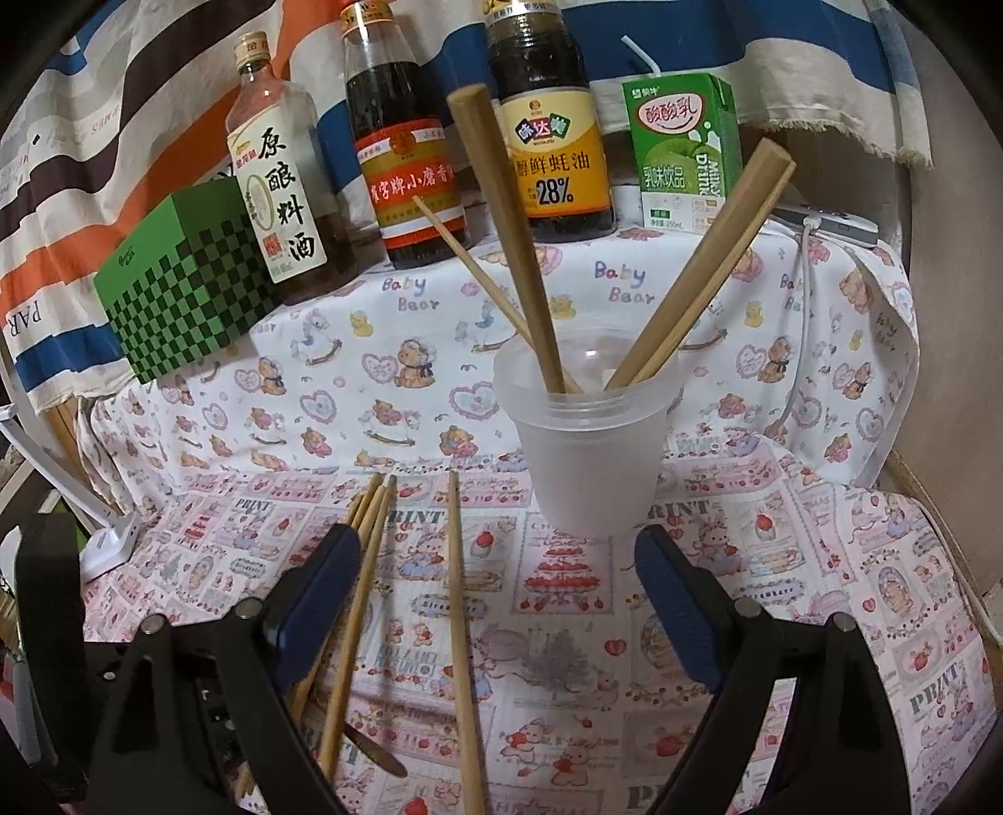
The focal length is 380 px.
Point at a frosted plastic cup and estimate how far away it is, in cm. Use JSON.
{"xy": [593, 448], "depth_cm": 16.6}
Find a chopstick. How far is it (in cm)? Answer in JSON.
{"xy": [468, 720], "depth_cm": 13.6}
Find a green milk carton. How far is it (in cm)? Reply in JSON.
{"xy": [684, 125], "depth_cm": 15.5}
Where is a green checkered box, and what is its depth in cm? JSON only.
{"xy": [186, 284], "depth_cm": 19.8}
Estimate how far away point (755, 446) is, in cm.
23.0
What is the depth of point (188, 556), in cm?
25.3
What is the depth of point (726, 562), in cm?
17.3
